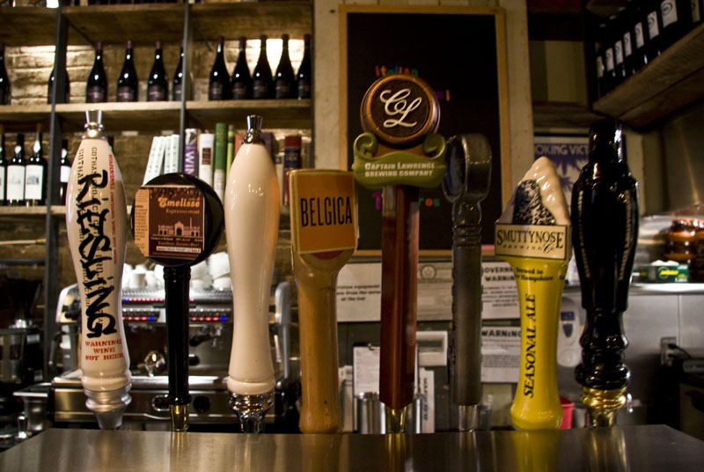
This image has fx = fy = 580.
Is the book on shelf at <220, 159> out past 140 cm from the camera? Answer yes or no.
Yes
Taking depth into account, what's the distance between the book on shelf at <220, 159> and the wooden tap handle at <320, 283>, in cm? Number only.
165.1
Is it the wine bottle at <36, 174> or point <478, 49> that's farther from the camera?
wine bottle at <36, 174>
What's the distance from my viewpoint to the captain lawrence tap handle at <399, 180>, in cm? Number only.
52.5
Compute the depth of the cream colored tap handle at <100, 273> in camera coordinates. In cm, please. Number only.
55.1
